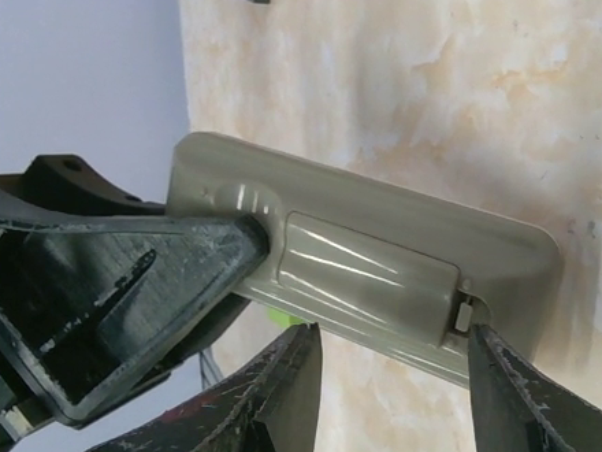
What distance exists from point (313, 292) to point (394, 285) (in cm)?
2.8

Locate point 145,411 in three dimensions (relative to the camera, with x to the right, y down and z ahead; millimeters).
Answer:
(-176, 215, 714)

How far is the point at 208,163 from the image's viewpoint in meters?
0.198

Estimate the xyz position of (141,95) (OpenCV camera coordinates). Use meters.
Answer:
(-0.164, -0.137, 0.670)

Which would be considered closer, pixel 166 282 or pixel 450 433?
pixel 166 282

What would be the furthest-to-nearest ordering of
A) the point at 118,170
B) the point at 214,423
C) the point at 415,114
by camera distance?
the point at 118,170
the point at 415,114
the point at 214,423

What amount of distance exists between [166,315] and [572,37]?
144 millimetres

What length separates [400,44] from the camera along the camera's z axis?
221mm

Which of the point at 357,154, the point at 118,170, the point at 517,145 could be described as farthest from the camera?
the point at 118,170

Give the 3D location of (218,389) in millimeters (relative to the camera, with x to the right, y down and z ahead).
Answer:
(-14, 28, 102)

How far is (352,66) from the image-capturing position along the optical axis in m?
0.261

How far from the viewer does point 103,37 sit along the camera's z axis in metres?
0.649

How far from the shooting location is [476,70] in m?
0.179

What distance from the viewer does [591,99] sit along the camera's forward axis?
136 mm

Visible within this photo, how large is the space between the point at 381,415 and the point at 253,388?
19.2cm

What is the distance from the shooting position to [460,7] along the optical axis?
7.21 inches

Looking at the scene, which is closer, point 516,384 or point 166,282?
point 516,384

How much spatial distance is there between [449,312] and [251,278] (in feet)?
0.224

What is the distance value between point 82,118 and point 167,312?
514mm

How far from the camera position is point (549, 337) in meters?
0.159

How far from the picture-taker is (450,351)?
0.153 meters
